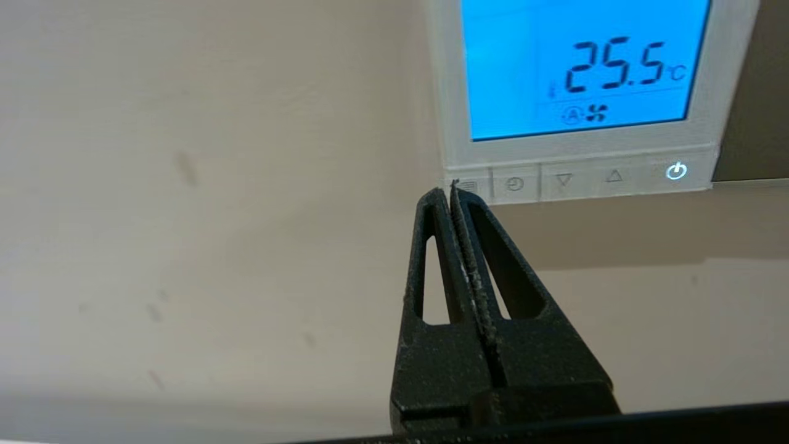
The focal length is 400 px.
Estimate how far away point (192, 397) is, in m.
0.256
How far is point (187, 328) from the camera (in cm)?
22.1
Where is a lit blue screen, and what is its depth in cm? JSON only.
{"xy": [524, 80], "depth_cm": 11.4}
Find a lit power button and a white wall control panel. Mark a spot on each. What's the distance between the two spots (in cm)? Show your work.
Lit power button: at (677, 171), depth ≈ 11.9 cm
White wall control panel: at (579, 147), depth ≈ 12.1 cm
Difference in the image plane ≈ 3.0 cm
Depth difference = 12.1 - 11.9 = 0.2 cm
Total distance = sqrt(difference in the image plane^2 + depth difference^2) = sqrt(3.0^2 + 0.2^2) = 3.0 cm
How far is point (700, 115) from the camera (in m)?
0.111
